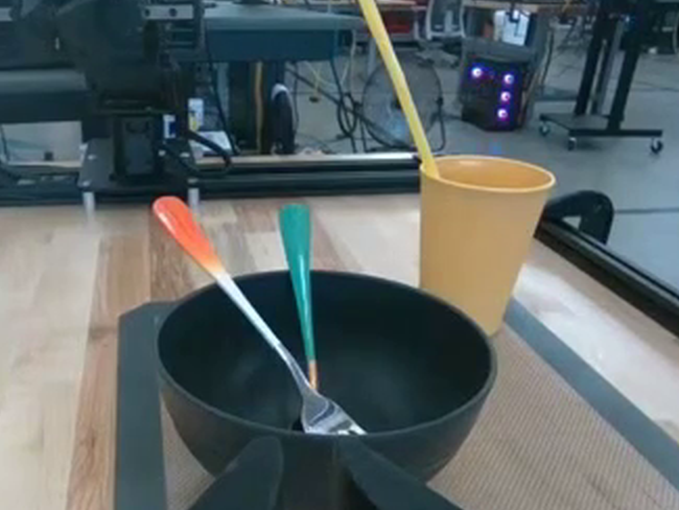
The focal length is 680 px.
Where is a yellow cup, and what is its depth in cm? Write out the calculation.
Pixel: (485, 193)
Endpoints: (423, 215), (524, 254)
Apparent span = √((524 − 423)² + (254 − 215)²) = 108 px
Actual span ≈ 6.6 cm
Distance from the camera = focal length × actual span / apparent span = 680 × 6.6 / 108 = 41.6 cm
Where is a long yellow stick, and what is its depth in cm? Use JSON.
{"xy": [431, 166], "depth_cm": 41.1}
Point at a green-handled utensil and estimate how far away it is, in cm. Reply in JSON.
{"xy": [295, 220], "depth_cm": 36.3}
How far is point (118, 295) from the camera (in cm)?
50.2
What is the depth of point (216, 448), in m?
0.26
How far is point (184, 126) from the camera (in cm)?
69.4
